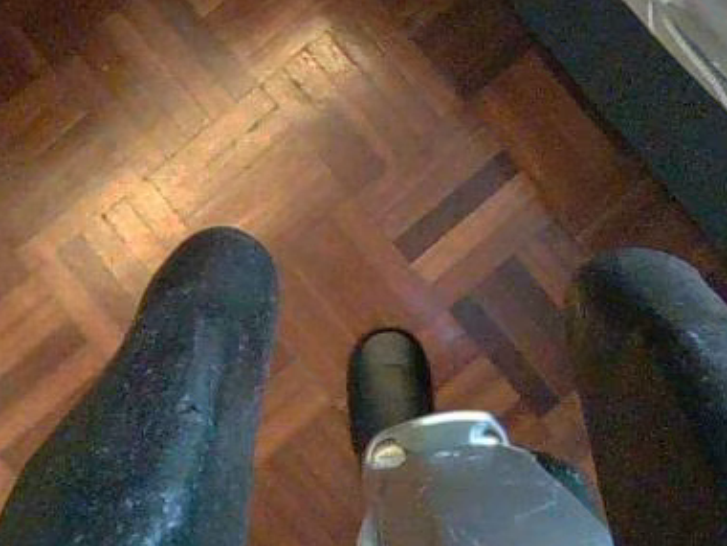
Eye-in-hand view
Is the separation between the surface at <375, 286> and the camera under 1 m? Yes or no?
Yes
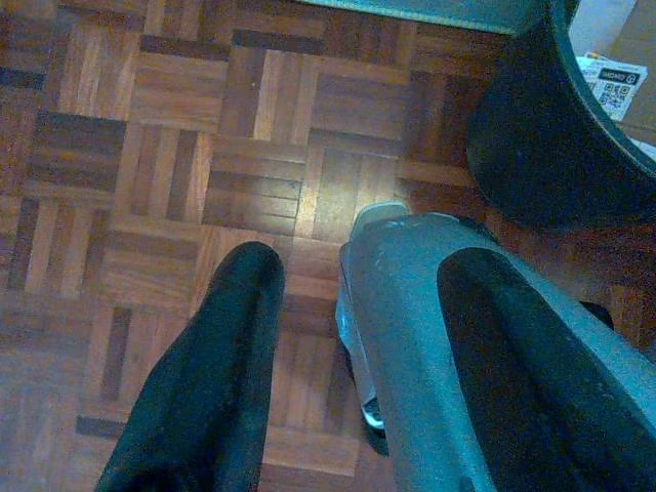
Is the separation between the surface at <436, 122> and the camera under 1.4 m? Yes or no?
Yes
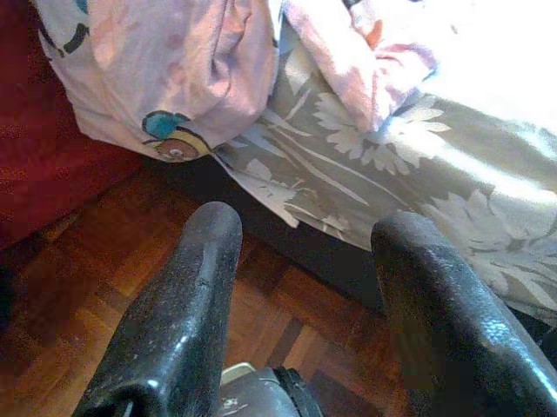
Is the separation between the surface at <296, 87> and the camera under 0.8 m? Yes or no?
Yes
